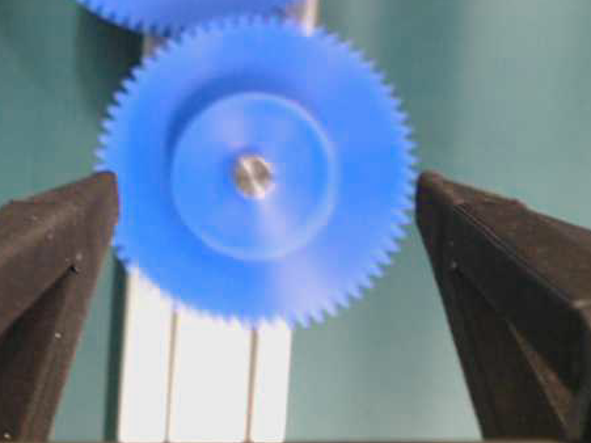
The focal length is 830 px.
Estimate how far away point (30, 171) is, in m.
0.310
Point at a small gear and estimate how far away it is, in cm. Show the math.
Location: (258, 146)
Opposite edges: (215, 315), (297, 29)
Apparent span = √((297 - 215)² + (315 - 29)²) = 298 px
True span ≈ 8.4 cm
Distance = focal length × true span / apparent span = 830 × 8.4 / 298 = 23.4 cm
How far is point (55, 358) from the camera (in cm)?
12.8
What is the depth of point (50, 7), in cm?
31.4
